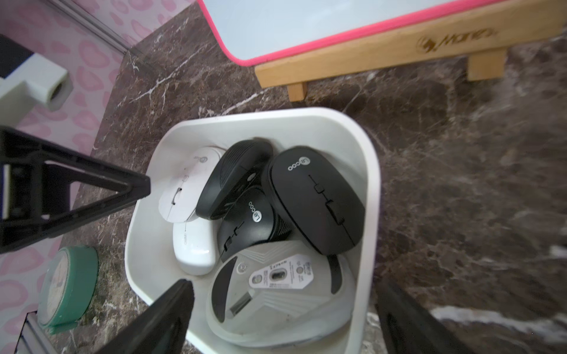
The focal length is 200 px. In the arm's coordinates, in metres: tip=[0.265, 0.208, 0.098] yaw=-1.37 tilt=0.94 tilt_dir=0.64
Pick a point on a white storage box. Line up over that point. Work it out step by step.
White storage box: at (319, 128)
Going straight down, the gripper lands at: (316, 281)
Offset right in the picture ≈ 0.015 m
Offset up in the picture ≈ 0.097 m
Picture right, in the arm's axes = (cos(yaw), sin(yaw)) = (cos(-1.37), sin(-1.37)) = (0.199, -0.980)
Picture up, in the arm's axes = (-sin(yaw), cos(yaw)) = (0.980, 0.199)
Move = offset right · picture right + offset up · picture up = 0.015 · (0.199, -0.980) + 0.097 · (0.980, 0.199) = (0.098, 0.005) m
Goal = tip + move = (0.265, 0.208) + (0.098, 0.005) = (0.363, 0.213) m
Length of the move = √(0.098² + 0.005²) = 0.098 m
Lined up before the move (within 0.02 m)? 0.098 ≥ 0.02, so no
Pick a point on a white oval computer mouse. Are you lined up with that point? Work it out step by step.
White oval computer mouse: at (182, 193)
Going straight down, the gripper lands at: (316, 281)
Offset right in the picture ≈ -0.138 m
Offset up in the picture ≈ 0.072 m
Picture right, in the arm's axes = (cos(yaw), sin(yaw)) = (cos(-1.37), sin(-1.37)) = (0.199, -0.980)
Picture up, in the arm's axes = (-sin(yaw), cos(yaw)) = (0.980, 0.199)
Move = offset right · picture right + offset up · picture up = -0.138 · (0.199, -0.980) + 0.072 · (0.980, 0.199) = (0.043, 0.150) m
Goal = tip + move = (0.265, 0.208) + (0.043, 0.150) = (0.308, 0.358) m
Length of the move = √(0.043² + 0.150²) = 0.156 m
Lined up (within 0.02 m)? 0.156 ≥ 0.02, so no
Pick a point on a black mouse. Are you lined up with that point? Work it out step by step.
Black mouse: at (311, 196)
Going straight down, the gripper lands at: (316, 281)
Offset right in the picture ≈ 0.001 m
Offset up in the picture ≈ 0.054 m
Picture right, in the arm's axes = (cos(yaw), sin(yaw)) = (cos(-1.37), sin(-1.37)) = (0.199, -0.980)
Picture up, in the arm's axes = (-sin(yaw), cos(yaw)) = (0.980, 0.199)
Move = offset right · picture right + offset up · picture up = 0.001 · (0.199, -0.980) + 0.054 · (0.980, 0.199) = (0.053, 0.010) m
Goal = tip + move = (0.265, 0.208) + (0.053, 0.010) = (0.318, 0.218) m
Length of the move = √(0.053² + 0.010²) = 0.054 m
Lined up (within 0.02 m)? 0.054 ≥ 0.02, so no
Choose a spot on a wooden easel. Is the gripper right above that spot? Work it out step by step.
Wooden easel: at (479, 32)
Going straight down, the gripper lands at: (316, 281)
Offset right in the picture ≈ 0.110 m
Offset up in the picture ≈ 0.125 m
Picture right, in the arm's axes = (cos(yaw), sin(yaw)) = (cos(-1.37), sin(-1.37)) = (0.199, -0.980)
Picture up, in the arm's axes = (-sin(yaw), cos(yaw)) = (0.980, 0.199)
Move = offset right · picture right + offset up · picture up = 0.110 · (0.199, -0.980) + 0.125 · (0.980, 0.199) = (0.144, -0.083) m
Goal = tip + move = (0.265, 0.208) + (0.144, -0.083) = (0.409, 0.125) m
Length of the move = √(0.144² + (-0.083)²) = 0.166 m
Lined up (within 0.02 m)? 0.166 ≥ 0.02, so no
